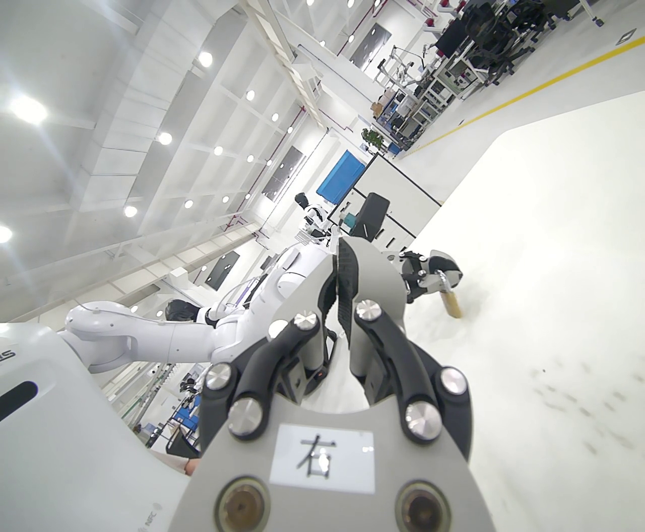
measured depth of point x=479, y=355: 25 centimetres
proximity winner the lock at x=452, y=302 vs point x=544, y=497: point x=544, y=497
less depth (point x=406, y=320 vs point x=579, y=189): point x=579, y=189
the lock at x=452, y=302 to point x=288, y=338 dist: 29 centimetres
